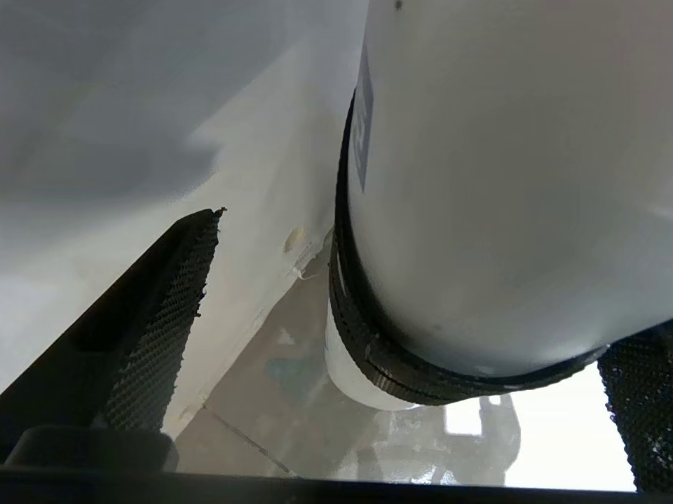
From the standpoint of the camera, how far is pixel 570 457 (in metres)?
0.258

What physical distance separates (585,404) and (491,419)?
0.060m

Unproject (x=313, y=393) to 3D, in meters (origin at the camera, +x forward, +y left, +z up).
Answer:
(0.275, 0.014, -0.086)

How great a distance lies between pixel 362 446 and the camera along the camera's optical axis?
26.2 cm

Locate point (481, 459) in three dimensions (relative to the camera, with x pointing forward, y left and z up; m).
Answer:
(0.259, -0.084, -0.121)

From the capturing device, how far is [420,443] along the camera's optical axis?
26.3 cm

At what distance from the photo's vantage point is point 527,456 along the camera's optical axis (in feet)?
0.850

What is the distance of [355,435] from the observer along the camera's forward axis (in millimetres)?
265

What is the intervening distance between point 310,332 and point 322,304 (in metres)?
0.021

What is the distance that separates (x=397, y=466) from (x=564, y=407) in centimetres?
10.9

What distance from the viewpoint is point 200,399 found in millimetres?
269

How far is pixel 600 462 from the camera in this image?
25.6cm

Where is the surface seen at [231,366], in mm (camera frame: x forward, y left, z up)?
(280, 65, -71)

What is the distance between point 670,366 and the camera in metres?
0.076

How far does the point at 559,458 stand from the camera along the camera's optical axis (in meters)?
0.258

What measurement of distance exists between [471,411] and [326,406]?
0.088 meters
